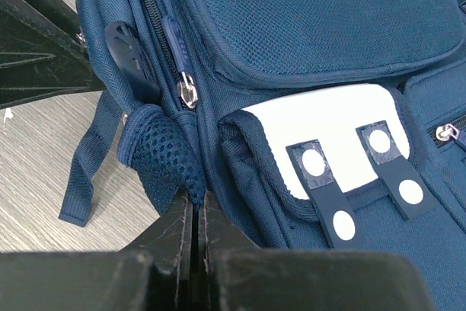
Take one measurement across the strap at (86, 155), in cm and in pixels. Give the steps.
True span: about 2.2 cm
Opposite edges: (75, 152), (102, 161)
Span in the image = sqrt((102 - 75)^2 + (161 - 152)^2) = 28 px
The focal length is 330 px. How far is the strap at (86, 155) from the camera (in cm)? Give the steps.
Depth = focal length * true span / span in the image = 330 * 2.2 / 28 = 25.9 cm
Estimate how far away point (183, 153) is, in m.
0.13
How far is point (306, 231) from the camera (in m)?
0.15
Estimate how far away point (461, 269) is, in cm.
16.9
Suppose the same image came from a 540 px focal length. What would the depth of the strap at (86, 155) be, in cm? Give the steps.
Depth = focal length * true span / span in the image = 540 * 2.2 / 28 = 42.4 cm
